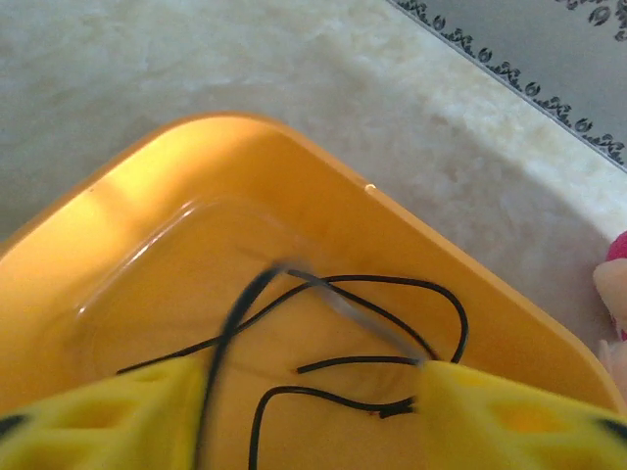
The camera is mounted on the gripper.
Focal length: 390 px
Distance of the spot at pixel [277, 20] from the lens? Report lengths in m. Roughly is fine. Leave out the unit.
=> 0.31
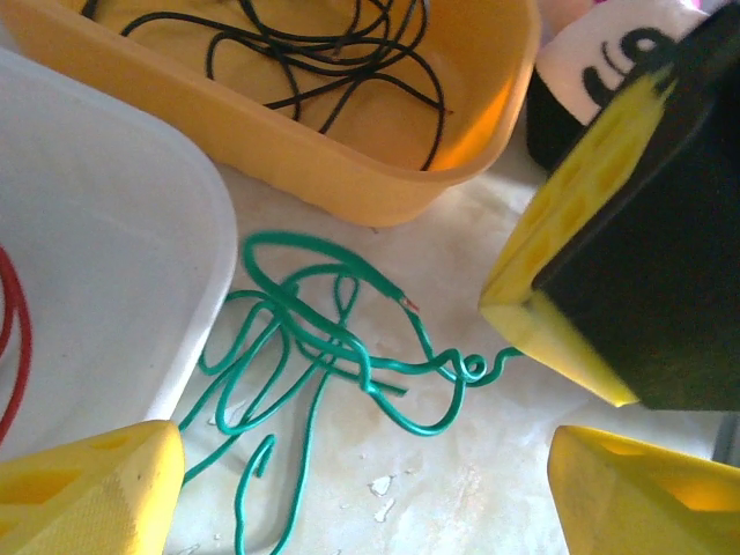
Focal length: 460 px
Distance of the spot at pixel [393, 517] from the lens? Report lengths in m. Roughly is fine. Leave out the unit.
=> 0.19
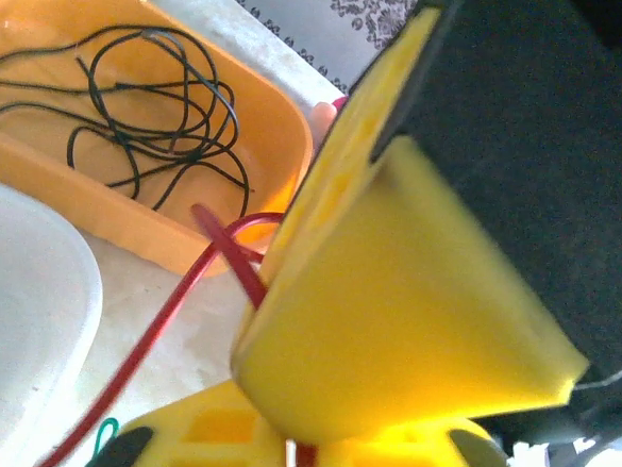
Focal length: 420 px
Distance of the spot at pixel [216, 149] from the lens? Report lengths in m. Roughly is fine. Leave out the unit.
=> 0.32
